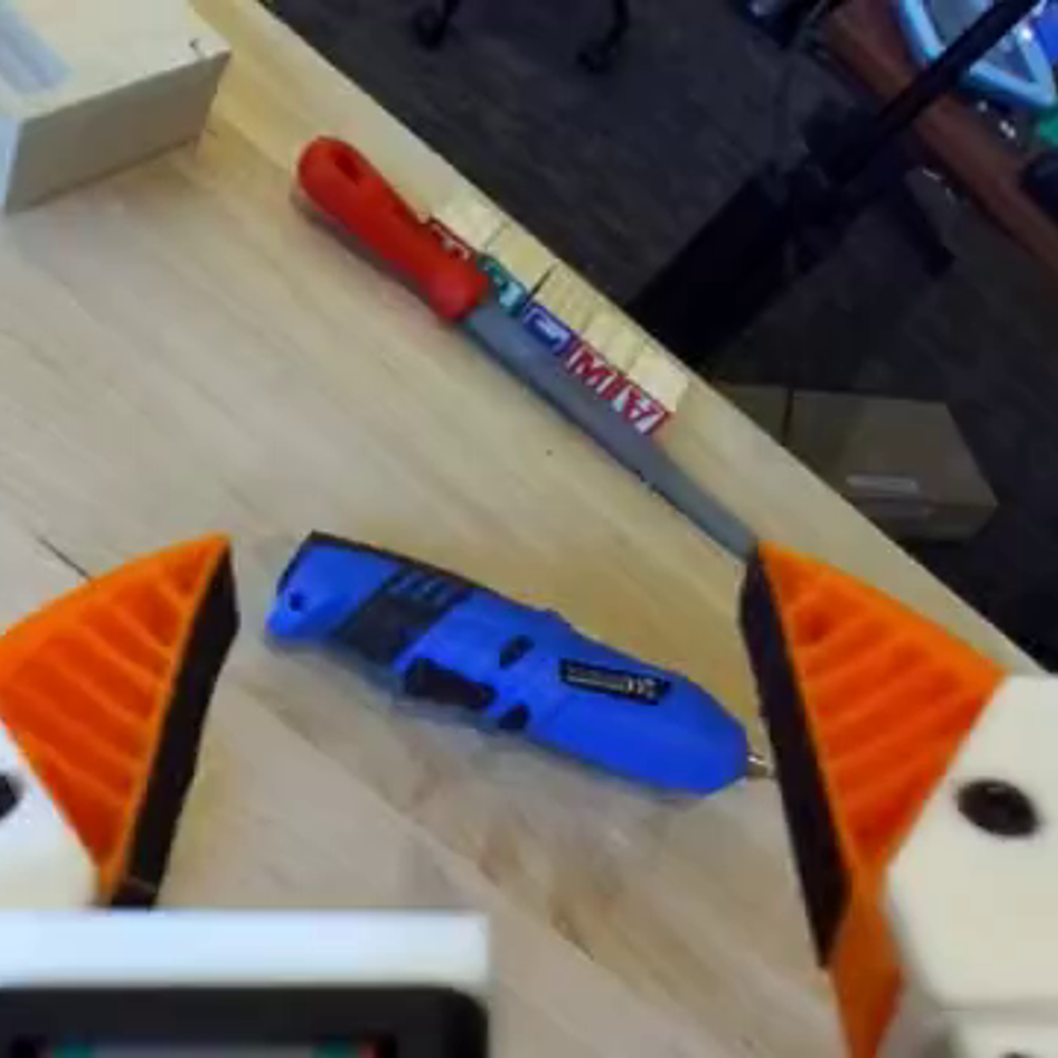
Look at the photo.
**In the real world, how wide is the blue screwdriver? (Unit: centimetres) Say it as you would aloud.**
Five centimetres.

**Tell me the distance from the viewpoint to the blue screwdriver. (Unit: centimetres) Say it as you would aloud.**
Forty centimetres.

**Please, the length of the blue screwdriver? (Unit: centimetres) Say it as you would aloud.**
Twenty centimetres.

